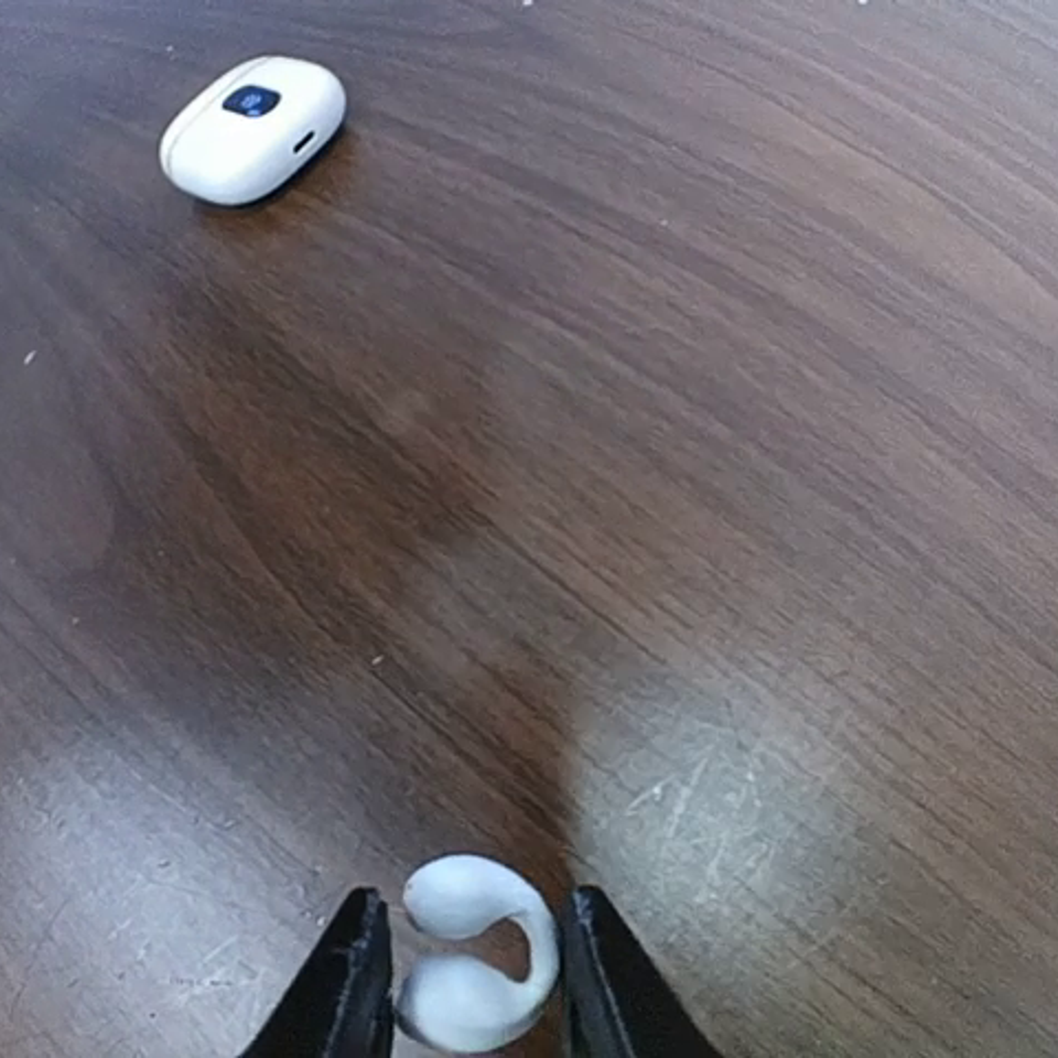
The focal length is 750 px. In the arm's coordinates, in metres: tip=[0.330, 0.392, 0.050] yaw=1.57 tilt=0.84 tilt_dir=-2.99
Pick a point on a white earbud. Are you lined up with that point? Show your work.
White earbud: pixel (459, 1003)
Going straight down, the gripper lands at: (477, 922)
Gap right in the picture ≈ -0.002 m
Gap up in the picture ≈ -0.012 m
Picture right, in the arm's axes = (cos(yaw), sin(yaw)) = (cos(1.57), sin(1.57)) = (0.001, 1.000)
Picture up, in the arm's axes = (-sin(yaw), cos(yaw)) = (-1.000, 0.001)
Move = gap right × picture right + gap up × picture up = -0.002 × (0.001, 1.000) + (-0.012) × (-1.000, 0.001) = (0.012, -0.002) m
Target = tip + move = (0.330, 0.392) + (0.012, -0.002) = (0.342, 0.390) m
Length of the move = √(0.012² + (-0.002)²) = 0.012 m
Lined up (within 0.02 m)? 0.012 < 0.02, so yes
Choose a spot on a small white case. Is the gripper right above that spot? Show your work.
Small white case: pixel (263, 120)
Going straight down, the gripper lands at: (477, 922)
Gap right in the picture ≈ -0.055 m
Gap up in the picture ≈ 0.186 m
Picture right, in the arm's axes = (cos(yaw), sin(yaw)) = (cos(1.57), sin(1.57)) = (0.001, 1.000)
Picture up, in the arm's axes = (-sin(yaw), cos(yaw)) = (-1.000, 0.001)
Move = gap right × picture right + gap up × picture up = -0.055 × (0.001, 1.000) + 0.186 × (-1.000, 0.001) = (-0.186, -0.055) m
Target = tip + move = (0.330, 0.392) + (-0.186, -0.055) = (0.144, 0.337) m
Length of the move = √((-0.186)² + (-0.055)²) = 0.194 m
Lined up (within 0.02 m)? 0.194 ≥ 0.02, so no
